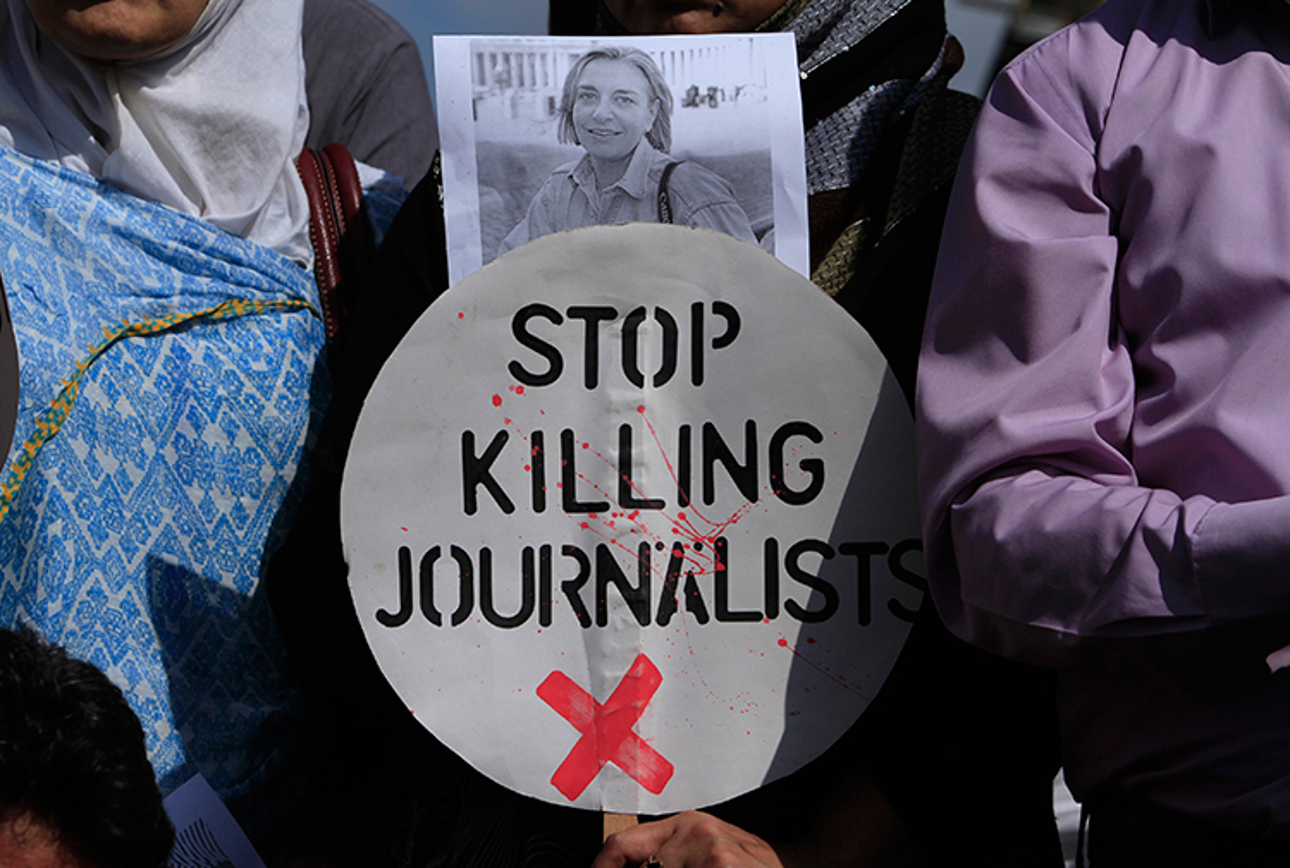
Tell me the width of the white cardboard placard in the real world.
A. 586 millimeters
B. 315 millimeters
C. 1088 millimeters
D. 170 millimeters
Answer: B. 315 millimeters
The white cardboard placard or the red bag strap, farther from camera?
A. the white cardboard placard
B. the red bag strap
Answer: B. the red bag strap
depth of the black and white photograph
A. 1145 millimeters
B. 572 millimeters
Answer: A. 1145 millimeters
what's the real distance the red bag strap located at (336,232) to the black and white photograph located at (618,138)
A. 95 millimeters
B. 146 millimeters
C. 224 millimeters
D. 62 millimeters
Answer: C. 224 millimeters
